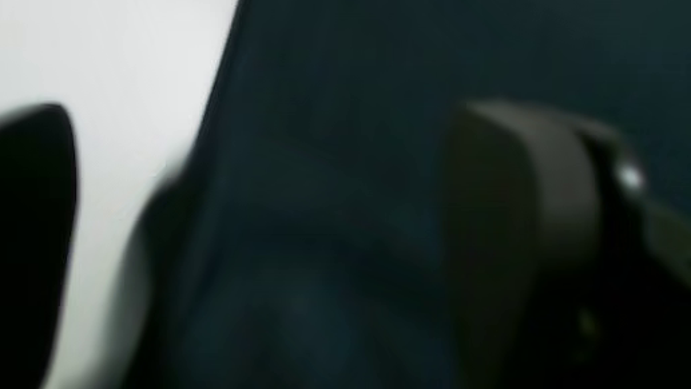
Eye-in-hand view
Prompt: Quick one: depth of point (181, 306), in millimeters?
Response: The depth is 188 millimeters.

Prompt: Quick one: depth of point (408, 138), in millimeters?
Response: The depth is 225 millimeters.

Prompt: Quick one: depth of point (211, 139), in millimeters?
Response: The depth is 205 millimeters.

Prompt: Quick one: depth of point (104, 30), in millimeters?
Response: The depth is 208 millimeters.

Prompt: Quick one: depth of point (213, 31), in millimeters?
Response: The depth is 218 millimeters.

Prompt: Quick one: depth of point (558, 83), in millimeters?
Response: The depth is 249 millimeters.

